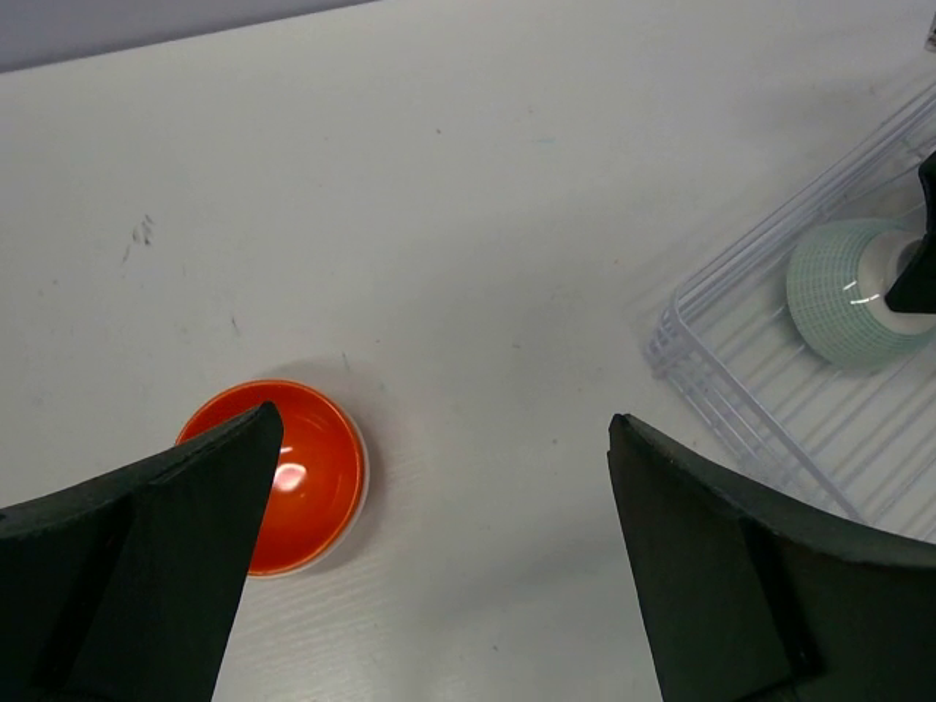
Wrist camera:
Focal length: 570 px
**Would panning the wrist camera slightly left bring the dish rack seen at [840, 439] nearer the image centre?
[A] yes
[B] no**
B

**To group a napkin with the dish rack seen at [840, 439], which side of the photo, left or right, should it be placed on?
[A] right
[B] left**
A

**The orange bowl seen at [319, 483] gets reached by a sideways scan starting at the image centre if the scan goes which way, right or left?
[A] right
[B] left**
B

